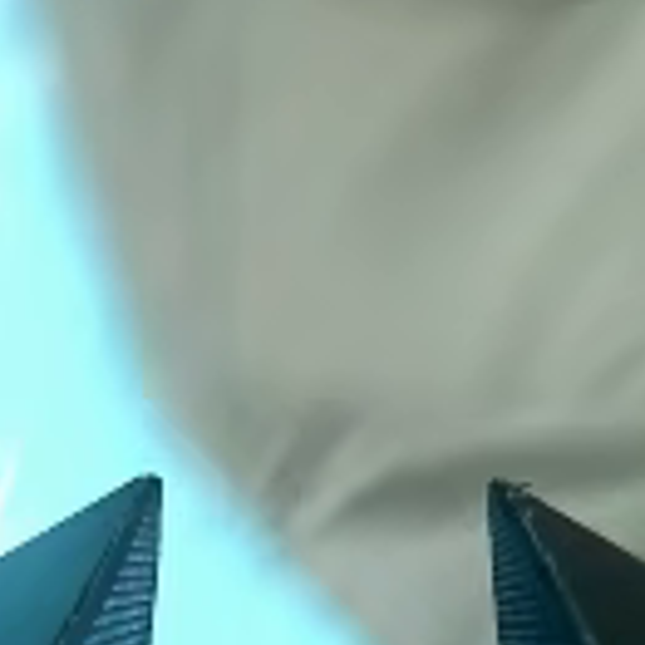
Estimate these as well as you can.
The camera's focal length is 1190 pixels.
The distance between the lens and the spot at [12, 22] is 0.209m.
Between the spot at [219, 642] and the spot at [135, 327], the one closer to the camera is the spot at [135, 327].
The camera is separated from the spot at [273, 204] by 0.247m.
